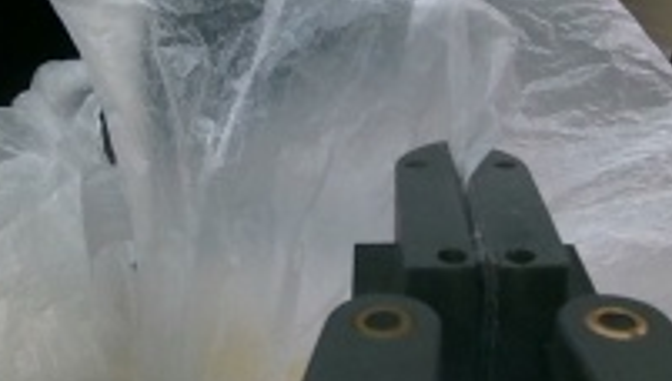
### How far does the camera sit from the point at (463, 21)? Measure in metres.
0.165 m

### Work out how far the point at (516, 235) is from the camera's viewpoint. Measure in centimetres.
8.8 cm

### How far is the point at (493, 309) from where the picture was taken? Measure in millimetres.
82 mm

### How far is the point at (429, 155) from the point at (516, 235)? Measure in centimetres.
3.7 cm

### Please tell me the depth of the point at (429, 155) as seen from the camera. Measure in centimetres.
12.2 cm

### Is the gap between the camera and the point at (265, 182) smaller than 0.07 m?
no

